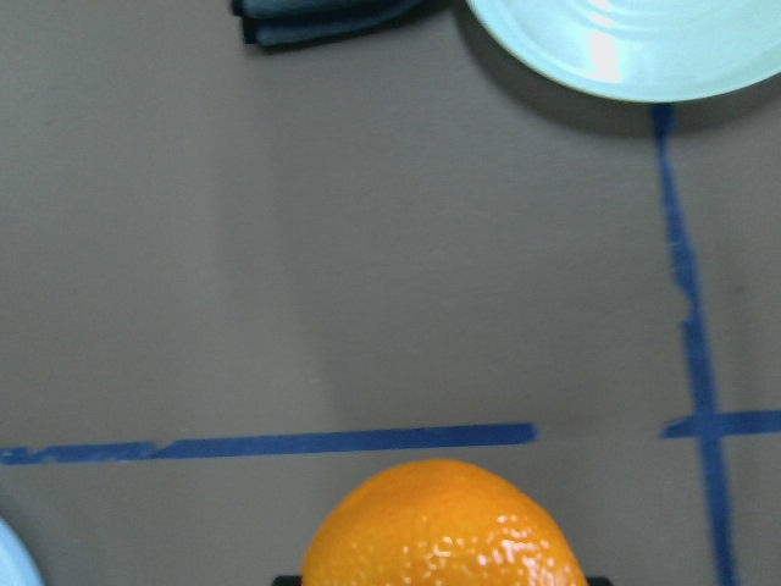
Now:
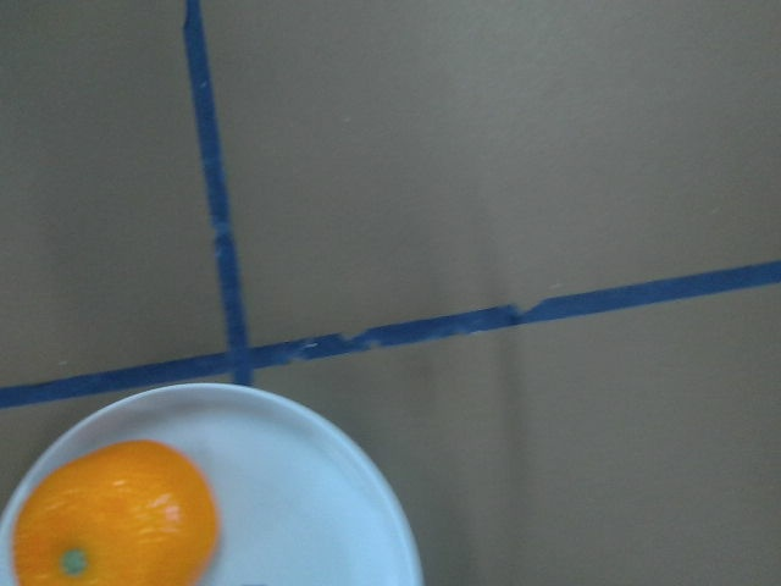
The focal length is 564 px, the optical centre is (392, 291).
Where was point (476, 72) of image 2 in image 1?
[189, 234]
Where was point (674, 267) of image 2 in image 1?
[329, 418]
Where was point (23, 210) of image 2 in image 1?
out of view
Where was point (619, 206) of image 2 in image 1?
[289, 359]
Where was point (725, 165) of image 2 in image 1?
[380, 330]
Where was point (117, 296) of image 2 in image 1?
out of view
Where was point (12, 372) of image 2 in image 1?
out of view
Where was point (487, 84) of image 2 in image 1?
[196, 245]
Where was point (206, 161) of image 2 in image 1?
out of view
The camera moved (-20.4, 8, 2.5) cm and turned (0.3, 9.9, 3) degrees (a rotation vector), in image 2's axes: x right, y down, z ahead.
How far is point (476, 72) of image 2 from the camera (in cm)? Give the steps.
Match in image 1: (189, 234)
Lens distortion: small
With the camera's turn undone = (189, 234) rotated by (-0.3, -9.9, -3) degrees = (68, 247)
Parallax in x = 68 − 476 = -408 px
Pixels from centre = 68 − 392 = -324 px
Depth = (focal length × move right − pixels from centre × move ahead) ÷ parallax = (564 × (-20.4) − (-324) × 2.5) ÷ (-408) = (-11505.6 − (-810)) ÷ (-408) = -10695.6 ÷ (-408) = 26.2 cm
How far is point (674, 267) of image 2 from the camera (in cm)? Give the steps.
Match in image 1: (329, 418)
Lens distortion: small
With the camera's turn undone = (329, 418) rotated by (-0.3, -9.9, -3) degrees = (234, 431)
Parallax in x = 234 − 674 = -440 px
Pixels from centre = 234 − 392 = -158 px
Depth = (focal length × move right − pixels from centre × move ahead) ÷ parallax = (564 × (-20.4) − (-158) × 2.5) ÷ (-440) = (-11505.6 − (-395)) ÷ (-440) = -11110.6 ÷ (-440) = 25.3 cm
